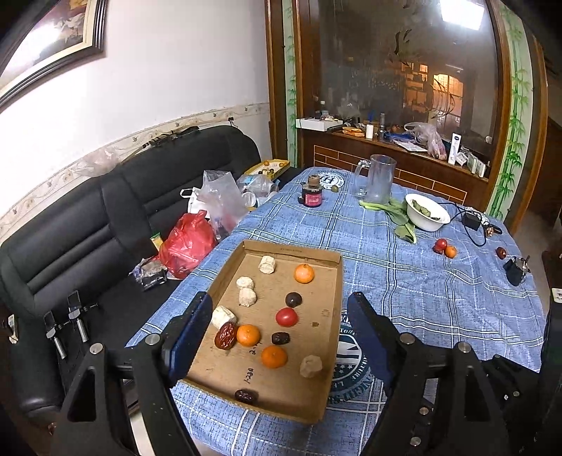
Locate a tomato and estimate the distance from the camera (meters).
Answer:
(286, 316), 0.304 meters

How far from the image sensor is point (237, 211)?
3.070 feet

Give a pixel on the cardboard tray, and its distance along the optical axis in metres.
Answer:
(327, 260), 0.411 metres

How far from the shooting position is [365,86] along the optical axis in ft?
3.286

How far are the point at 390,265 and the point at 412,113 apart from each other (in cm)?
102.4

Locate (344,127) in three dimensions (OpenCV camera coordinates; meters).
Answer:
(0.374, -0.628, 1.097)

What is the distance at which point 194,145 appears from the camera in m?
1.116

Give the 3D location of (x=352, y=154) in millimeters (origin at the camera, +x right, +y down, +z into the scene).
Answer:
(415, -470, 1135)

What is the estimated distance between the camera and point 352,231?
516 mm

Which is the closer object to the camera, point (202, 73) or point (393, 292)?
point (393, 292)

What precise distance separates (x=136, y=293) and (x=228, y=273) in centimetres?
68.0

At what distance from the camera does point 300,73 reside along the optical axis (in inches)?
42.49

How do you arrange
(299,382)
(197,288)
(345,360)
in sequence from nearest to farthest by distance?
(299,382), (345,360), (197,288)

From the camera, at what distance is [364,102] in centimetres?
107.3

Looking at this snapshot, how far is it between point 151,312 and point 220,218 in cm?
48.7

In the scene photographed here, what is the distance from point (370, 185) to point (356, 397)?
1.782 ft

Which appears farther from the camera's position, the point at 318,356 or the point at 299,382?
the point at 318,356

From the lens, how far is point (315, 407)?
212 millimetres

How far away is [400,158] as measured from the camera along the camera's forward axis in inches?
36.90
